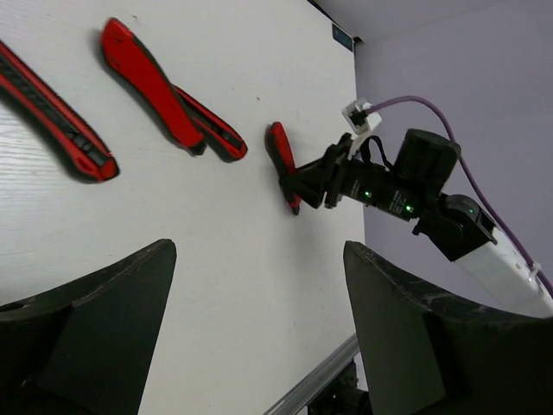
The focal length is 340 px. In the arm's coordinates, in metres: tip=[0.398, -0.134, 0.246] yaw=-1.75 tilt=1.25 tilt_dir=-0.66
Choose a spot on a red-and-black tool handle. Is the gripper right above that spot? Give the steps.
Red-and-black tool handle: pixel (127, 56)
Spot straight below the gripper: (44, 248)
Error right in the image ≈ 0.043 m
Error up in the image ≈ 0.182 m
Image right, in the arm's axes = (cos(yaw), sin(yaw)) = (cos(-1.75), sin(-1.75)) = (-0.178, -0.984)
Image up, in the arm's axes = (-sin(yaw), cos(yaw)) = (0.984, -0.178)
Move = error right × image right + error up × image up = 0.043 × (-0.178, -0.984) + 0.182 × (0.984, -0.178) = (0.171, -0.075) m
Target = tip + move = (0.398, -0.134) + (0.171, -0.075) = (0.569, -0.209) m
Distance to move = √(0.171² + (-0.075)²) = 0.187 m
Lined up (within 0.02 m)? 0.187 ≥ 0.02, so no
